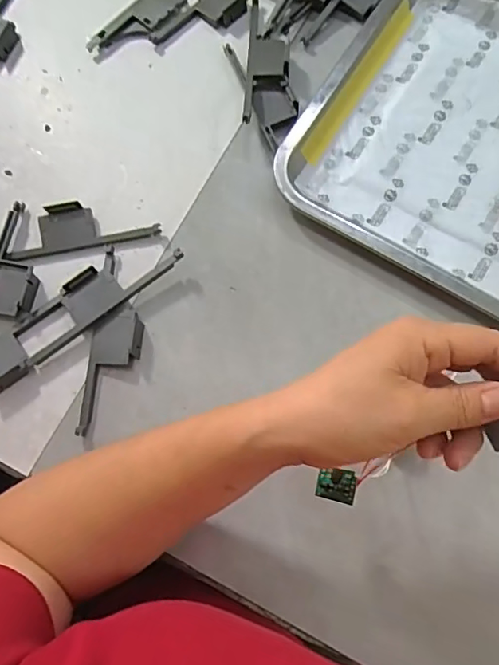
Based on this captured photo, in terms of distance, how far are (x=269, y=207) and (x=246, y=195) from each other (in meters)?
0.021

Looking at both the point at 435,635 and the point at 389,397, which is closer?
the point at 389,397

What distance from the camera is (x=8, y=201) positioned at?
0.418 meters

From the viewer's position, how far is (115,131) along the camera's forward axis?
17.59 inches

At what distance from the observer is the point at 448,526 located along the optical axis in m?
0.351

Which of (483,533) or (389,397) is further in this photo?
(483,533)

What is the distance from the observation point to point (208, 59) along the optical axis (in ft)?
1.503

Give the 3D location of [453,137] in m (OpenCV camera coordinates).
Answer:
(0.165, -0.157, 0.430)

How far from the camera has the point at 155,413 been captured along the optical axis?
0.378 metres

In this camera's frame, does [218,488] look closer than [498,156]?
Yes

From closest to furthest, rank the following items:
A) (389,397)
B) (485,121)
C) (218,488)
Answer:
(389,397) < (218,488) < (485,121)

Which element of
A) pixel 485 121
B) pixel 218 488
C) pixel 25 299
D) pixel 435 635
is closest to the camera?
pixel 218 488

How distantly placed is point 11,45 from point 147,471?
1.333ft

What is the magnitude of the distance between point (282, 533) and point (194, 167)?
0.285m

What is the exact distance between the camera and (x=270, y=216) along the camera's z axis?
420 millimetres

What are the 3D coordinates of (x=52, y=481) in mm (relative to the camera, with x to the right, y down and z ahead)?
(-111, 84, 301)

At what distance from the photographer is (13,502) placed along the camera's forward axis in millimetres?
304

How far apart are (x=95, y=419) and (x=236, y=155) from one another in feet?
0.766

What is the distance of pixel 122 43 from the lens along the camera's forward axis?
46.6 cm

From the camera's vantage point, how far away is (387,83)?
0.446 m

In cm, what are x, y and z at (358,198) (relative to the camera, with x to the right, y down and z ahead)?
(8.5, -10.5, 41.8)

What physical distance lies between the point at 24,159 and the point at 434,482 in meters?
0.403

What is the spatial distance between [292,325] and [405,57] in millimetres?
257
